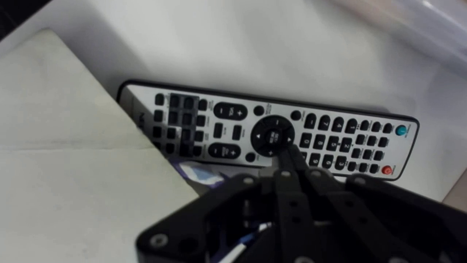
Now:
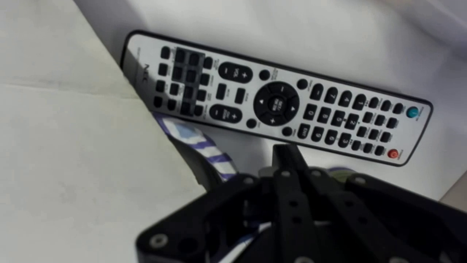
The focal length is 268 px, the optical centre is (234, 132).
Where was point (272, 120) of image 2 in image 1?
[270, 152]
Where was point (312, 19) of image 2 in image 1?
[299, 50]
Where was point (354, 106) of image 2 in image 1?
[346, 131]
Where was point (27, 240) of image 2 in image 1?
out of view
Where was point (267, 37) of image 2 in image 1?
[257, 71]
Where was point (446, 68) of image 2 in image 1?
[427, 83]
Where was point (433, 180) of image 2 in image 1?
[425, 186]
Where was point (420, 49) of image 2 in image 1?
[402, 68]
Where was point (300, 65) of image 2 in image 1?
[291, 95]
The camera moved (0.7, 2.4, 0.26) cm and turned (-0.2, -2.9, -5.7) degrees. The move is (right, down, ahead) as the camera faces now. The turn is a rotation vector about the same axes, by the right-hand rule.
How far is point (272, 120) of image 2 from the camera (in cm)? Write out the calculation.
Match in image 1: (270, 152)
Lens distortion: small
Without the rotation = (270, 152) rotated by (0.2, 2.9, 5.7) degrees = (282, 155)
Parallax in y = 155 - 120 = 35 px
Pixels from centre = 155 - 132 = 23 px
Depth = (focal length * move down - pixels from centre * move ahead) / parallax = (268 * 2.4 - 23 * 0.26) / 35 = (643.2 - 5.98) / 35 = 637.22 / 35 = 18.2 cm
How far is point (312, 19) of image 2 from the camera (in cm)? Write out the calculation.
Match in image 1: (299, 50)
Lens distortion: small
Without the rotation = (299, 50) rotated by (0.2, 2.9, 5.7) degrees = (322, 55)
Parallax in y = 55 - 19 = 36 px
Pixels from centre = 55 - 132 = -77 px
Depth = (focal length * move down - pixels from centre * move ahead) / parallax = (268 * 2.4 - (-77) * 0.26) / 36 = (643.2 - (-20.02)) / 36 = 663.22 / 36 = 18.4 cm
